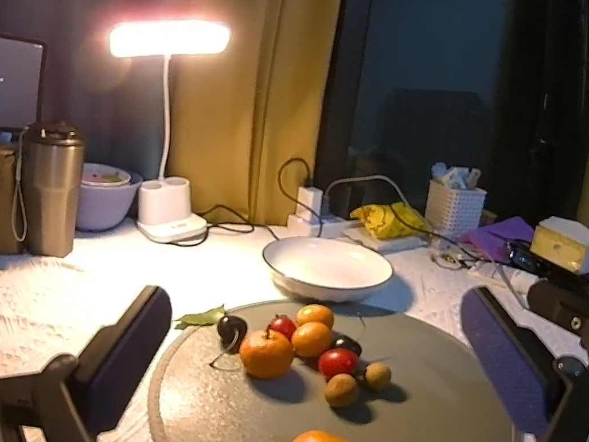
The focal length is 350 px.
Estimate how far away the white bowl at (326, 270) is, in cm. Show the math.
Real size ≈ 16.7 cm
Edges: (268, 264), (392, 276)
Apparent size = √((392 - 268)² + (276 - 264)²) = 125 px
Distance = focal length · real size / apparent size = 350 · 16.7 / 125 = 46.8 cm
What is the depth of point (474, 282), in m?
0.51
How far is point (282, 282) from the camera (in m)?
0.40
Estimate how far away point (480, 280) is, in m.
0.51
